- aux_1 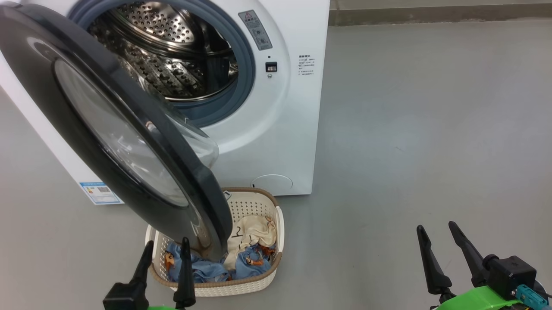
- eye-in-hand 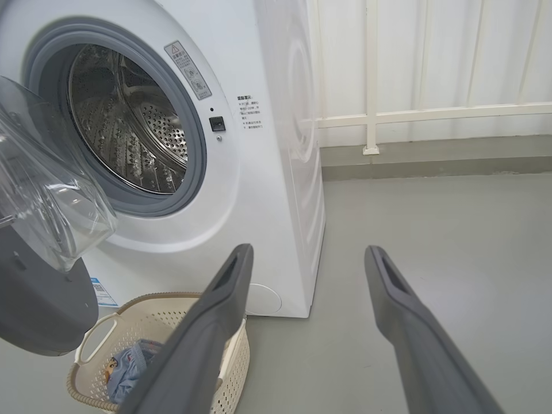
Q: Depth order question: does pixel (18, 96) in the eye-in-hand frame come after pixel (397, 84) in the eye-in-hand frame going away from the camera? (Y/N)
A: N
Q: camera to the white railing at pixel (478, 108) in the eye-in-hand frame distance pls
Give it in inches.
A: 37.0
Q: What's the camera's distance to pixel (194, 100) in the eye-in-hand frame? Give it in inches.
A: 16.4
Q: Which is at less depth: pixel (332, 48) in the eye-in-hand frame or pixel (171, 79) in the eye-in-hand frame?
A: pixel (171, 79) in the eye-in-hand frame
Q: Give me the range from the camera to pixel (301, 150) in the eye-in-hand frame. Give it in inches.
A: 21.5
